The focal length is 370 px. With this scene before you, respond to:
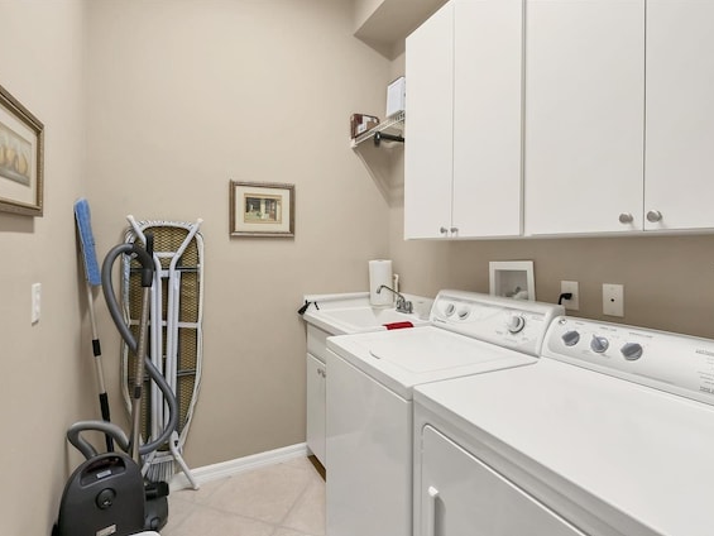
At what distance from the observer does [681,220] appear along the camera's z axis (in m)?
0.93

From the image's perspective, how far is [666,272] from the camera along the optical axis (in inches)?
48.1

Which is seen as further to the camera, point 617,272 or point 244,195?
point 244,195

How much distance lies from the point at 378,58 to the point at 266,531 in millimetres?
2942

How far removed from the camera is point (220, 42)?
216 centimetres

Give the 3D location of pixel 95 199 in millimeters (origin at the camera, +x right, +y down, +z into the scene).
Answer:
(-1346, -354, 1907)

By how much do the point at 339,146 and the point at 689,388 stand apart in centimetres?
216

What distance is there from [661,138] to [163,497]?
2491mm

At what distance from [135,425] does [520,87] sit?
7.03 ft

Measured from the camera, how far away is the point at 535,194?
1307 mm

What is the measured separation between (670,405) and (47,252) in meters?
1.98

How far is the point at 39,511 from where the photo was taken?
123 centimetres

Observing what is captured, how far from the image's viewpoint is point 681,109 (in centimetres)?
92

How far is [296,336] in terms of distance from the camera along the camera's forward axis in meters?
2.39

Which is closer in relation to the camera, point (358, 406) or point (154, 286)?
point (358, 406)

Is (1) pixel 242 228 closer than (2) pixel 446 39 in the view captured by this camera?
No

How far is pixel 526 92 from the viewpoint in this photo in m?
1.32

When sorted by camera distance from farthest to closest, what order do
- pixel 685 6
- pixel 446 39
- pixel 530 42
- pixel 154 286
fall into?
pixel 154 286 → pixel 446 39 → pixel 530 42 → pixel 685 6

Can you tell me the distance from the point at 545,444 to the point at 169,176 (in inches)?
83.1

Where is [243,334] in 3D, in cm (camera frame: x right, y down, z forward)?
(-69, 40, 225)

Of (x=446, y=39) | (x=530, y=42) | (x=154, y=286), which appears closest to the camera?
(x=530, y=42)

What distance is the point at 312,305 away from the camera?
7.90ft

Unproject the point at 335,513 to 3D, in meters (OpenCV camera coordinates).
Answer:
(-0.09, 1.01, 1.53)
